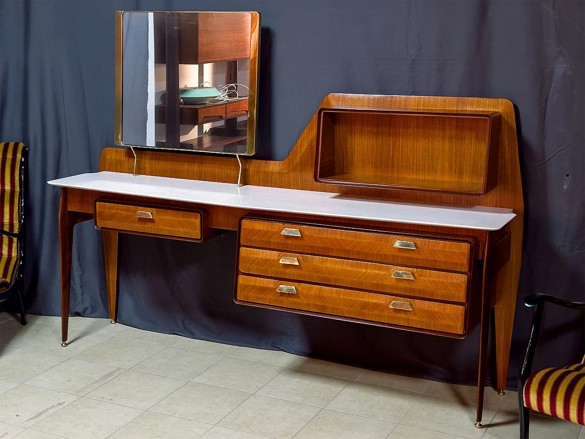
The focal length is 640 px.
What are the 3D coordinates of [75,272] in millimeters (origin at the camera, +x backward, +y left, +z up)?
(-3473, 1176, -286)

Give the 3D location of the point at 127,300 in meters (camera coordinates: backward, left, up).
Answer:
(-3.43, 0.88, -0.43)

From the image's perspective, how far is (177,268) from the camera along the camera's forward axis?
10.8 ft

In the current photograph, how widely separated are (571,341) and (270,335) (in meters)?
1.36

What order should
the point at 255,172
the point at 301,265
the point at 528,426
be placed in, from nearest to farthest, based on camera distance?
1. the point at 528,426
2. the point at 301,265
3. the point at 255,172

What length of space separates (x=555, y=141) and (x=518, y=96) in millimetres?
224

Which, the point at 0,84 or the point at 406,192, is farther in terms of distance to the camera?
the point at 0,84

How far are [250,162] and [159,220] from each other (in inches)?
20.3

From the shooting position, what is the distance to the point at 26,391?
2680 millimetres

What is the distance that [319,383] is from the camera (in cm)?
280

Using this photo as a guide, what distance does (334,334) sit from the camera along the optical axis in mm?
3012

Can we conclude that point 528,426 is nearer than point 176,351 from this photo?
Yes

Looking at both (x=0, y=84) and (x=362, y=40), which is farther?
(x=0, y=84)

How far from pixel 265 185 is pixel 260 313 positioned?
0.65m

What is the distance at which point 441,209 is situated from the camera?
2533 mm

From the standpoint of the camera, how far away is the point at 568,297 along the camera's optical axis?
8.53 ft

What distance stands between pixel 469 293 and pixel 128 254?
6.18ft

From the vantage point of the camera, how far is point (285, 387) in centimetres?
276

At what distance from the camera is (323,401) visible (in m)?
2.64

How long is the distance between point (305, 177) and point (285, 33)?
64 centimetres

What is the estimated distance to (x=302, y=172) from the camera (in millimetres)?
2854

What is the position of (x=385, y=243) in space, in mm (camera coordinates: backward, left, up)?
(-2322, -337, -89)

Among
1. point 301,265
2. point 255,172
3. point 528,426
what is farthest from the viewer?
point 255,172
